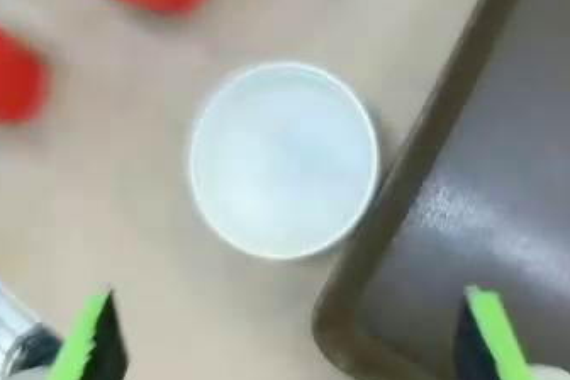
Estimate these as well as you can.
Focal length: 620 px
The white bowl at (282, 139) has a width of 122 millimeters.
